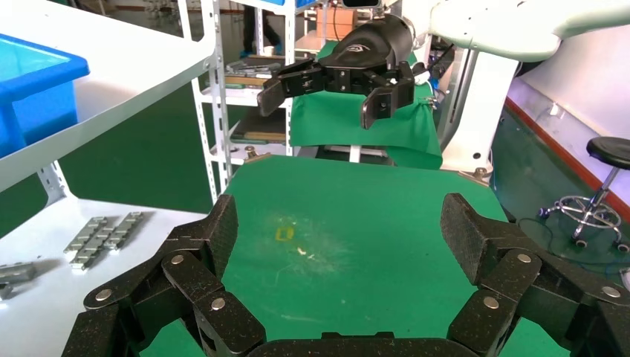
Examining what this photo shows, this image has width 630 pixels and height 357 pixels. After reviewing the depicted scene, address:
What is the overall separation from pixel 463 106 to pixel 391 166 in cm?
120.6

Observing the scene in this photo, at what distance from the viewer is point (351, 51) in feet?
1.153

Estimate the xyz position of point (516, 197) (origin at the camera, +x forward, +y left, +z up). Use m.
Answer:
(2.201, -1.378, -0.101)

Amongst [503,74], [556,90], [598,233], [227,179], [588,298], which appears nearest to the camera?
[588,298]

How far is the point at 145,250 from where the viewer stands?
0.676 metres

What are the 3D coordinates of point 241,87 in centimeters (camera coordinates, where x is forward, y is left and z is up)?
(157.2, 36.4, 46.4)

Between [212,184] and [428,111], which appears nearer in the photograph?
[428,111]

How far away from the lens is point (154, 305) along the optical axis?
10.0 centimetres

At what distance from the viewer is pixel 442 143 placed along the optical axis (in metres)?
1.907

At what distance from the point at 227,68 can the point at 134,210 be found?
112.9 cm

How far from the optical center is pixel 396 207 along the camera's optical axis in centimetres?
66.6

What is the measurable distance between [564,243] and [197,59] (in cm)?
215.2

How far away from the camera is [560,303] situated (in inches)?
3.79

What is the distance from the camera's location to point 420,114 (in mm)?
1259

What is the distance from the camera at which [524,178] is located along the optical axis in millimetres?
2416

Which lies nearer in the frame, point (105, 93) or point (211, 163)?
point (105, 93)

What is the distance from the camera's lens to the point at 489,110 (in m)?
1.755

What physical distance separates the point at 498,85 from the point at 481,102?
11.3 centimetres

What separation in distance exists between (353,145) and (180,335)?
4.030ft

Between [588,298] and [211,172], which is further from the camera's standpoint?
[211,172]

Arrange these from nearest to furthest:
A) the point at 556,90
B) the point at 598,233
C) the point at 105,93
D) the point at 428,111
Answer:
1. the point at 105,93
2. the point at 428,111
3. the point at 598,233
4. the point at 556,90

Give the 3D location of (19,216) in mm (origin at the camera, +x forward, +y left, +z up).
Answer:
(1763, 1629, -184)

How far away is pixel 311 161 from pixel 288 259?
1.079 feet
